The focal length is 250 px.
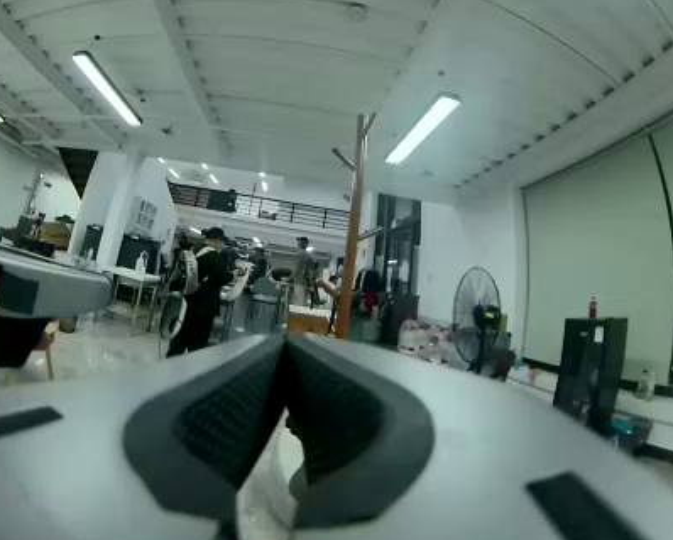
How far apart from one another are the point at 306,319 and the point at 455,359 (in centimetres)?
193.7

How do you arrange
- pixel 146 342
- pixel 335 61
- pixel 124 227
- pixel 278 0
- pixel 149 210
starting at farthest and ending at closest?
pixel 149 210
pixel 124 227
pixel 146 342
pixel 335 61
pixel 278 0

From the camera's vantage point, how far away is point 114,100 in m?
1.559

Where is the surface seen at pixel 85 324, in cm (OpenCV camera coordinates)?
(-315.3, 92.3, 241.6)

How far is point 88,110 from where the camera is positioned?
2.008m

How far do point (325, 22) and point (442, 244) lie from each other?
4094 mm

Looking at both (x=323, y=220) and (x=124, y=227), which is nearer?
(x=124, y=227)

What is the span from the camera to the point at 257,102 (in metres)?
2.212

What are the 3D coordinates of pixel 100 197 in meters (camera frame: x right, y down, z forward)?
(-3.874, -1.008, 2.989)

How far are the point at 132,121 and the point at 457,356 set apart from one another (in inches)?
191.39

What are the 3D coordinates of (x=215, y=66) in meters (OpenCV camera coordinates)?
(-1.057, -1.820, 1.654)

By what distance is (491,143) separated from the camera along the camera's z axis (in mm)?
2651

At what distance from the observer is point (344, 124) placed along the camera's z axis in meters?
2.589

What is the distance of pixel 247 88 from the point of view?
199.6cm

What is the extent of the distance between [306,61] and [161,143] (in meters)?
2.926

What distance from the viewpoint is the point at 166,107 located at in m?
2.249

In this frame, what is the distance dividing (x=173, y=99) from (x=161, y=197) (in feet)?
7.762

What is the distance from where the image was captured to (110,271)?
2.800m

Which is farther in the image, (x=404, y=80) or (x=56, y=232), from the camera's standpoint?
(x=56, y=232)

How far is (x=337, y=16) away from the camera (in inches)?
47.89

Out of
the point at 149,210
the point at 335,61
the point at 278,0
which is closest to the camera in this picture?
the point at 278,0

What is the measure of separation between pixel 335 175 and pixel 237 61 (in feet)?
7.734

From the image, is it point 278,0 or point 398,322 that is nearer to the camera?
point 278,0
